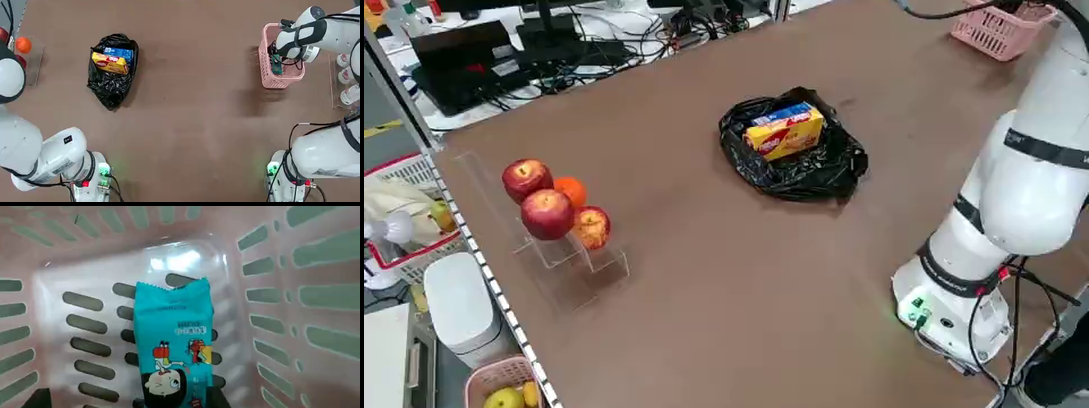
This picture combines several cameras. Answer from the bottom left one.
1. How far away does the teal snack pack seen at 174,363 sit from the point where this was shot? Answer in centimeters. Format: JSON
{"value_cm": 16.6}
2. how much to move the arm left or right and up or down so it lines up with the teal snack pack seen at 174,363
Answer in centimeters. Format: JSON Use signs: + is right and up.
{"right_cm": 2.7, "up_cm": 1.2}
